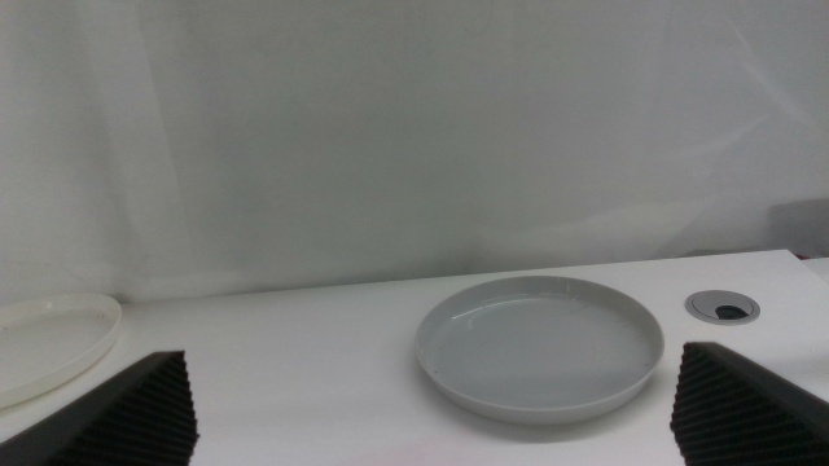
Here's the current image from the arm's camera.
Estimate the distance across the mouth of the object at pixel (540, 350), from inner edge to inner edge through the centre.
184 mm
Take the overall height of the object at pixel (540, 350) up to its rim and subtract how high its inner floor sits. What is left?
16 mm
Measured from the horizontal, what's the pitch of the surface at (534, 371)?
2 degrees
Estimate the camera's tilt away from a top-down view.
69 degrees
